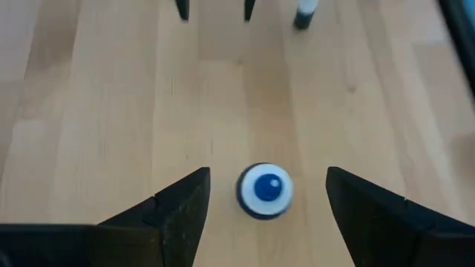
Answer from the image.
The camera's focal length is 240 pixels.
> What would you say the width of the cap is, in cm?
1.5 cm
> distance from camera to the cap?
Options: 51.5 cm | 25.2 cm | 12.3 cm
12.3 cm
